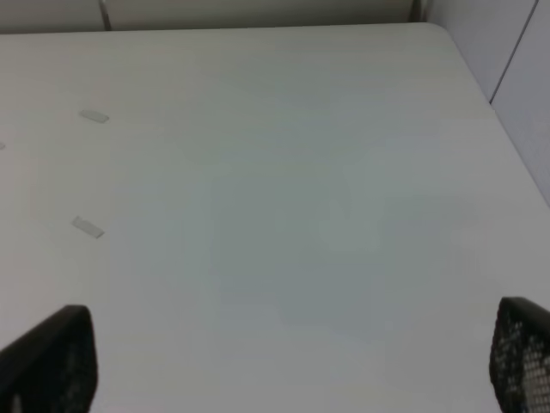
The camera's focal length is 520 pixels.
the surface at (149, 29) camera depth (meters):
0.72
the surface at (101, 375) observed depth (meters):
0.37
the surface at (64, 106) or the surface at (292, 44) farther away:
surface at (292, 44)
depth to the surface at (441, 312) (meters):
0.41
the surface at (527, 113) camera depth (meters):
0.52
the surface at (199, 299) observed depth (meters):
0.42
